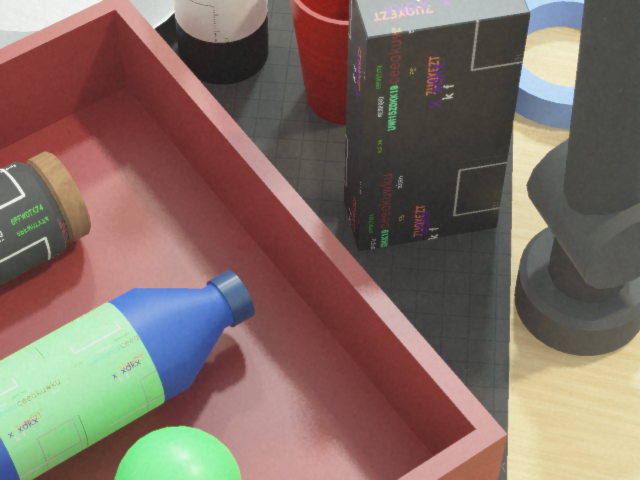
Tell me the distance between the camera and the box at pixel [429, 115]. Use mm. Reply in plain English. That's 869 millimeters.
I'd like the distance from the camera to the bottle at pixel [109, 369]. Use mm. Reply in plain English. I'd estimate 838 millimeters.
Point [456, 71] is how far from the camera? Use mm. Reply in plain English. 844 millimeters, roughly.
